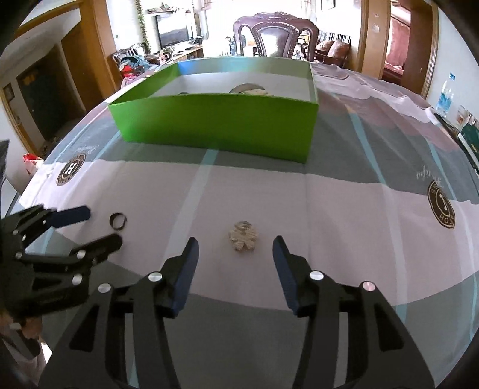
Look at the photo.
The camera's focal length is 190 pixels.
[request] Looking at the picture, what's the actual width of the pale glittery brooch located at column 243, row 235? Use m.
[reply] 0.023 meters
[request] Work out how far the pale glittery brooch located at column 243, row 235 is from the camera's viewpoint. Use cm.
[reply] Roughly 14.5 centimeters.
